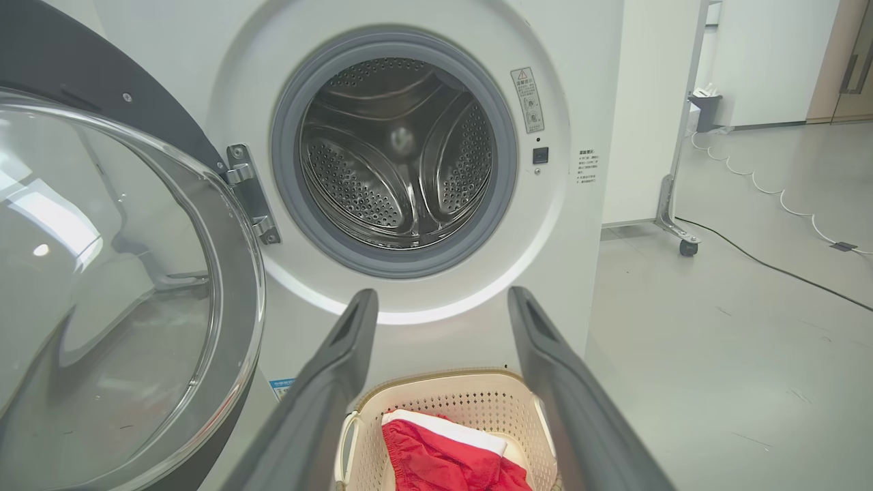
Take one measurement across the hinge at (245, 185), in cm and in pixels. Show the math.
Actual size: about 13.4 cm
Opposite edges: (231, 146), (267, 244)
Size in the image = sqrt((267 - 231)^2 + (244 - 146)^2) = 104 px
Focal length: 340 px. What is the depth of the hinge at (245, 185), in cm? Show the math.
Distance from the camera = focal length * actual size / size in the image = 340 * 13.4 / 104 = 43.8 cm
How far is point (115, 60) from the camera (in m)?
0.258
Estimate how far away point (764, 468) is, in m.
0.470
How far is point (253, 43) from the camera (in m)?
0.364
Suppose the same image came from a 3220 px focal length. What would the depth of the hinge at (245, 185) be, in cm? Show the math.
Distance from the camera = focal length * actual size / size in the image = 3220 * 13.4 / 104 = 414.9 cm
